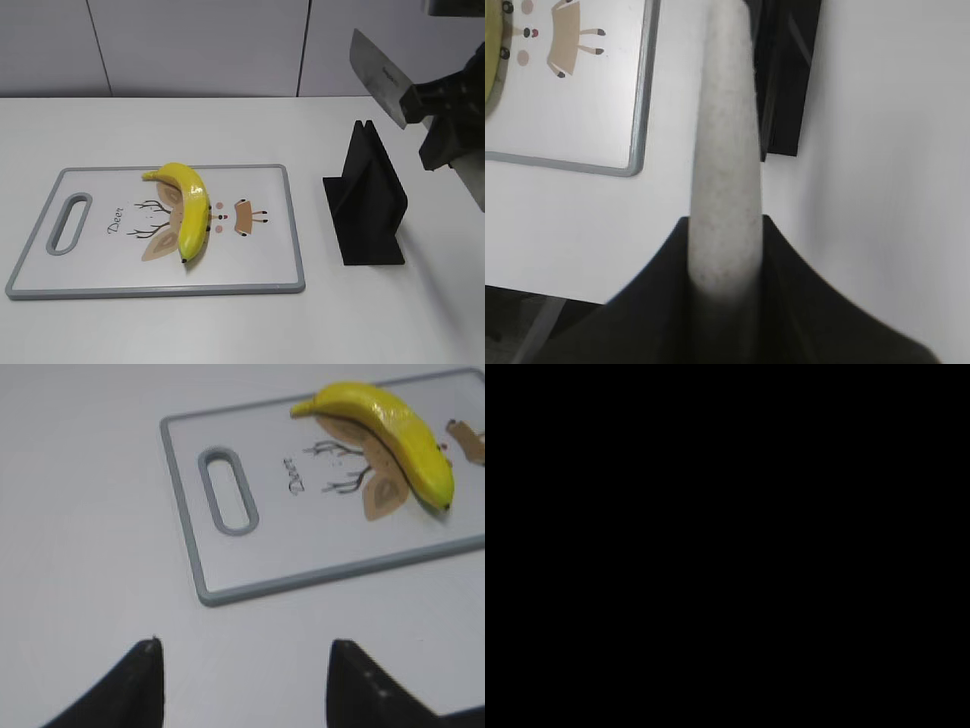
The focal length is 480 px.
how much to nudge the hand left or right for the board at column 214, row 592
Answer in a sentence.
For the fingers to line up with the board at column 214, row 592, the hand should shift 0.021 metres to the left.
If the gripper moves 0.4 metres in the direction it points, is it still short of the board at column 214, row 592, or not? Reply YES or NO.
NO
